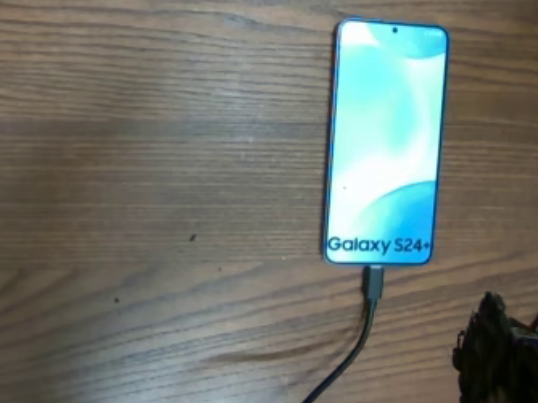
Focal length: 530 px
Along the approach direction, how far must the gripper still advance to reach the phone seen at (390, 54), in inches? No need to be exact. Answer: 10
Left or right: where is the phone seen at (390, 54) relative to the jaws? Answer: right
